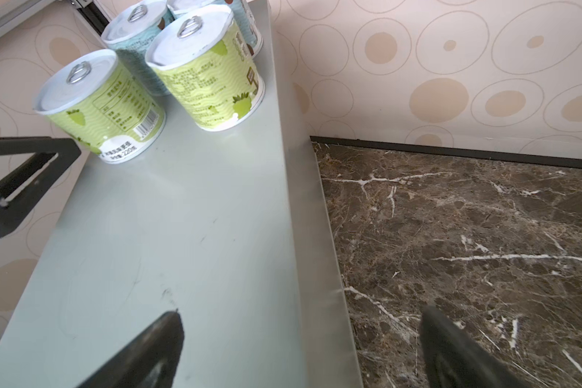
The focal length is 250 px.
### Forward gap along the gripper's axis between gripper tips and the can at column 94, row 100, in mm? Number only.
142

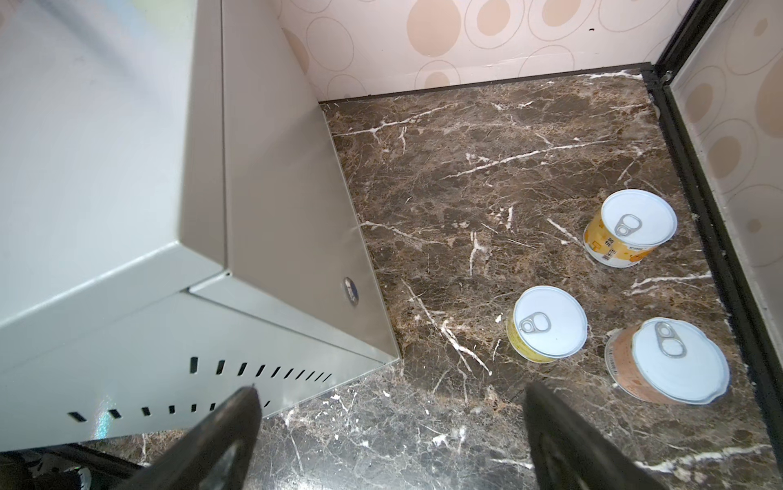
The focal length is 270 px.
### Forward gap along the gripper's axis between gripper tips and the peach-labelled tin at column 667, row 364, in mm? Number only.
126

